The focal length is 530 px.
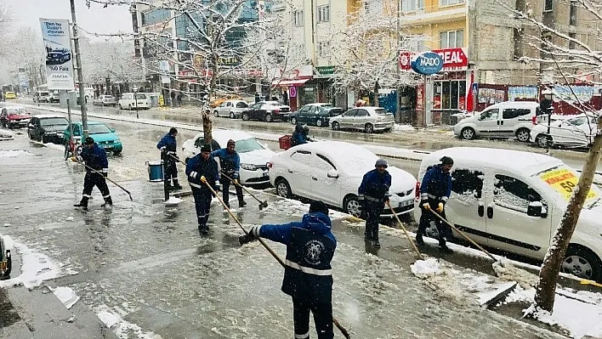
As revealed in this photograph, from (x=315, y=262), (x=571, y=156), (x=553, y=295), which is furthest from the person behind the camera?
(x=571, y=156)

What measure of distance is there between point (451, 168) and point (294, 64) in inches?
1413

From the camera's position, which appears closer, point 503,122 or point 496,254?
point 496,254

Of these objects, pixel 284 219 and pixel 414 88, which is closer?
pixel 284 219

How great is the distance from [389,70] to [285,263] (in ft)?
99.7

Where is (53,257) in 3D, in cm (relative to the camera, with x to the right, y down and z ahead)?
(-399, 143, 858)

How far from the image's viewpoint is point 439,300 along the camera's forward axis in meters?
6.75

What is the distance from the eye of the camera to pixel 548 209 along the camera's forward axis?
304 inches

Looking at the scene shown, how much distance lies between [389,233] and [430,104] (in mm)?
29355

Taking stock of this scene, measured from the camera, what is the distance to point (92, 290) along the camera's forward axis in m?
7.23

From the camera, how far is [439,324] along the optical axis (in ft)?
19.9

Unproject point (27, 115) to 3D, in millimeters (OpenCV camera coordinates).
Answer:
(-19463, -3875, 37781)

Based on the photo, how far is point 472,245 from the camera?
903 centimetres

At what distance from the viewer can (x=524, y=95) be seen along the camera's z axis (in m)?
29.8

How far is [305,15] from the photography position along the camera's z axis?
144 feet

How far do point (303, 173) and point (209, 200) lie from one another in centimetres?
279

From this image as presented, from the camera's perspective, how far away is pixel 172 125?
35.3 meters

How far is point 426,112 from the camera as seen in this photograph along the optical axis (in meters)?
34.8

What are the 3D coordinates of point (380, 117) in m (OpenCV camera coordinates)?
(4.30, -2.81, 28.70)

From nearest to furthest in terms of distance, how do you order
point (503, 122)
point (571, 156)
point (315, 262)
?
point (315, 262)
point (571, 156)
point (503, 122)

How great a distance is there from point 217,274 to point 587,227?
525 cm

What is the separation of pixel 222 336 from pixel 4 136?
94.4 ft

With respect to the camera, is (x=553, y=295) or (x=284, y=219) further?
(x=284, y=219)
